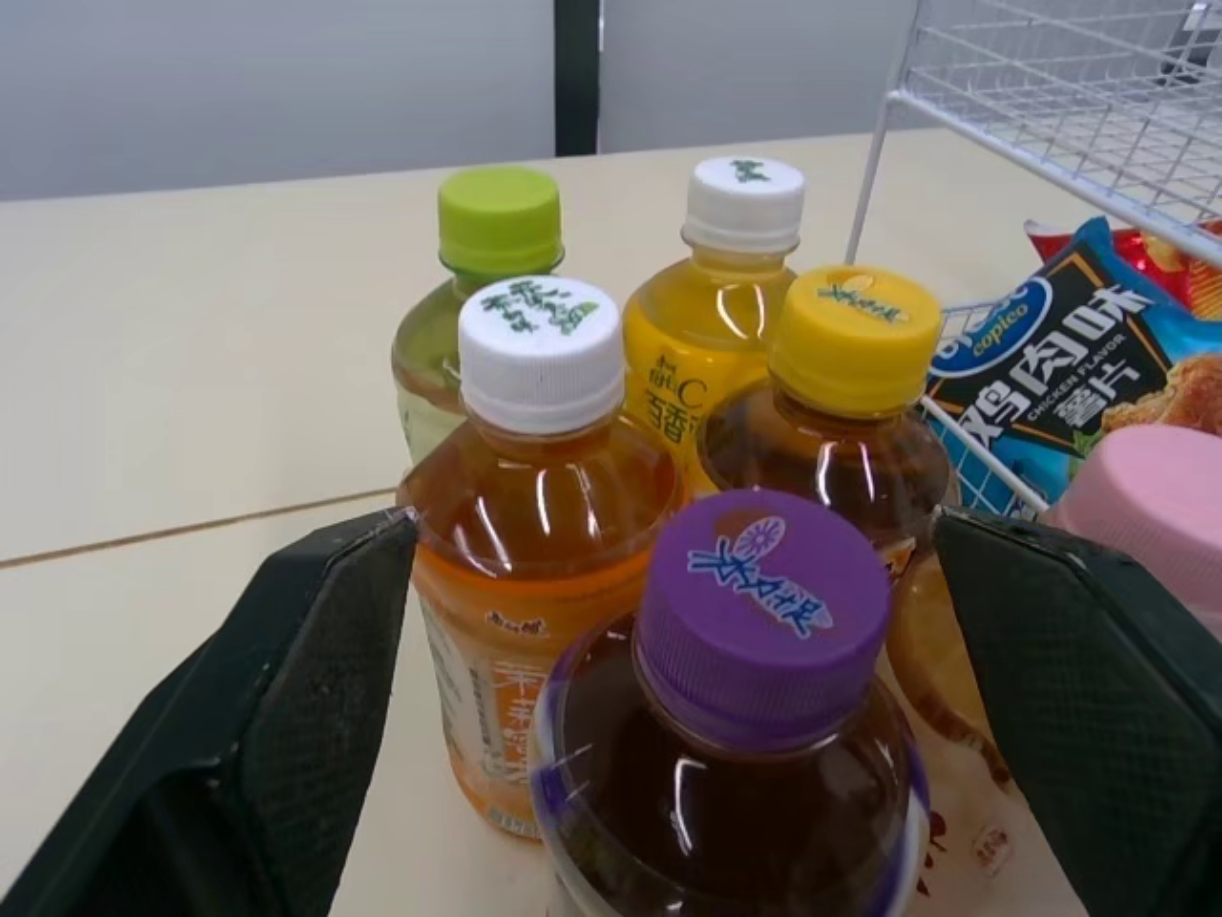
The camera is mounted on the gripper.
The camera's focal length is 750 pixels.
the purple cap at (760, 625) - width (mm) = 27
camera proximity the purple cap at (760, 625) vs the green-capped bottle = purple cap
